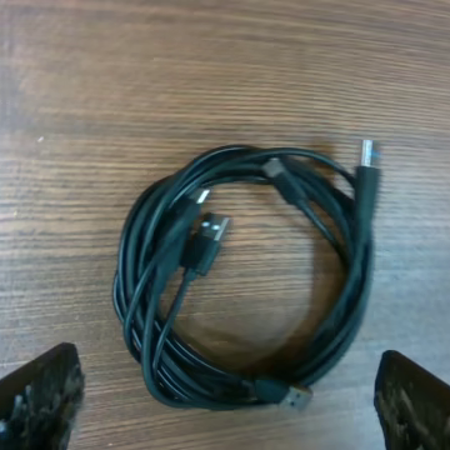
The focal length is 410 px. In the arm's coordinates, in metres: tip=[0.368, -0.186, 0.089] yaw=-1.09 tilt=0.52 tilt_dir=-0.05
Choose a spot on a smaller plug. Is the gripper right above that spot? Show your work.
Smaller plug: at (201, 249)
Going straight down, the gripper lands at: (176, 297)
Offset right in the image ≈ 0.010 m
Offset up in the image ≈ 0.022 m
Image right, in the arm's axes = (cos(yaw), sin(yaw)) = (cos(-1.09), sin(-1.09)) = (0.462, -0.887)
Image up, in the arm's axes = (-sin(yaw), cos(yaw)) = (0.887, 0.462)
Move = offset right × image right + offset up × image up = 0.010 × (0.462, -0.887) + 0.022 × (0.887, 0.462) = (0.024, 0.001) m
Goal = tip + move = (0.368, -0.186) + (0.024, 0.001) = (0.392, -0.185) m
Distance to move = √(0.024² + 0.001²) = 0.024 m
Lined up (within 0.02 m)? 0.024 ≥ 0.02, so no
